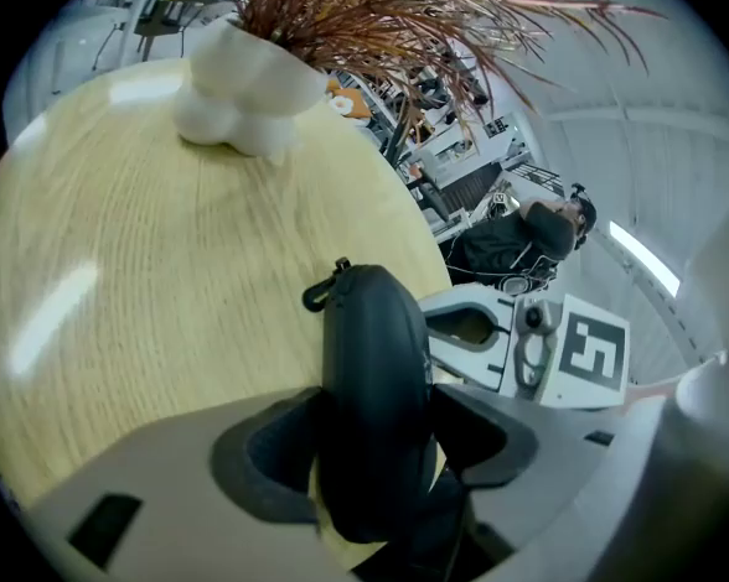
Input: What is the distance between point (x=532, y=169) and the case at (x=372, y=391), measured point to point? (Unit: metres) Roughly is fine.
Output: Best guess: 6.36 metres.
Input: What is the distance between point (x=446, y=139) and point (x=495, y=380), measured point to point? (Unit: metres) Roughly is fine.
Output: Best guess: 3.25 metres.
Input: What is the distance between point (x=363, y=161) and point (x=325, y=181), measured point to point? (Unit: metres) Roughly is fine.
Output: Best guess: 0.14 metres.
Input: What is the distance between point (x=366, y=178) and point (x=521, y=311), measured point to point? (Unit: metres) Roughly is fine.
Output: Best guess: 0.26 metres.
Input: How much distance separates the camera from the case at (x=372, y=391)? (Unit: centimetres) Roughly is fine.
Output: Approximately 9 centimetres.
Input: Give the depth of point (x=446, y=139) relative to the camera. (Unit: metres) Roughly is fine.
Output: That's 2.15 metres.
